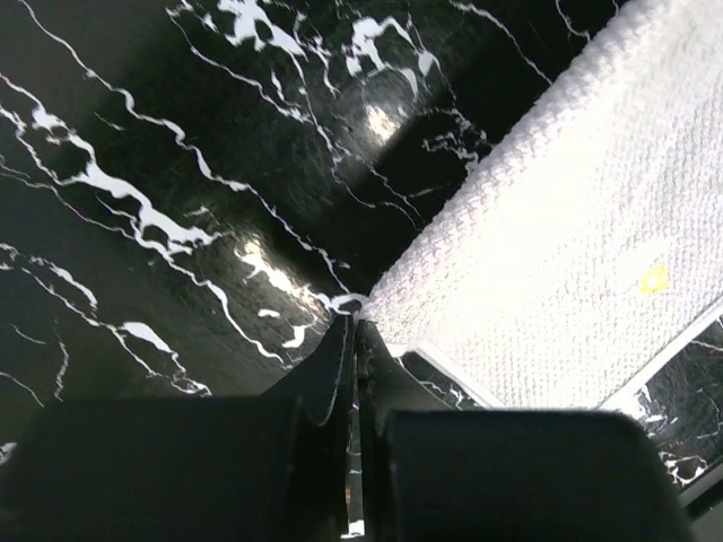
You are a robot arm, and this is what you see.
**What's the depth to pixel <66, 258>? (Unit: centimeters)**
About 20.9 cm.

**Check whether pixel <367, 330> lies at a greater depth than pixel <351, 87>.**
Nope.

**What's the depth of pixel <530, 402> in this frame? (Unit: centimeters)**
About 27.7 cm.

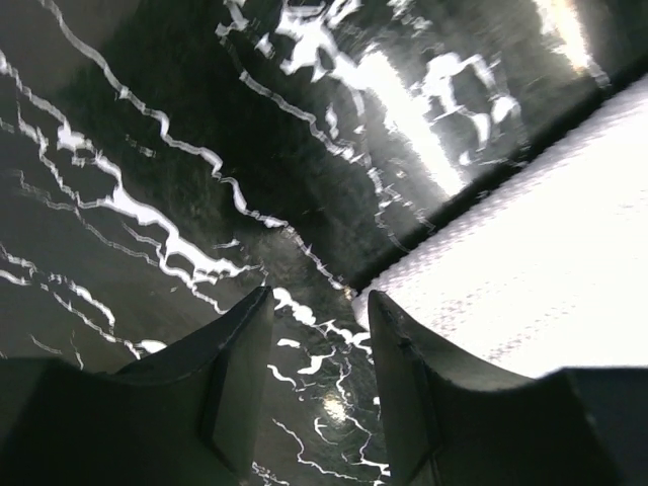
**What's the depth to pixel <537, 329>? (Unit: centimeters)**
About 21.3 cm.

**Check whether pixel <529, 281> lies at a greater depth than pixel <402, 93>.**
Yep.

**What's the depth of pixel <405, 390> in this frame? (Unit: centimeters)**
About 8.7 cm.

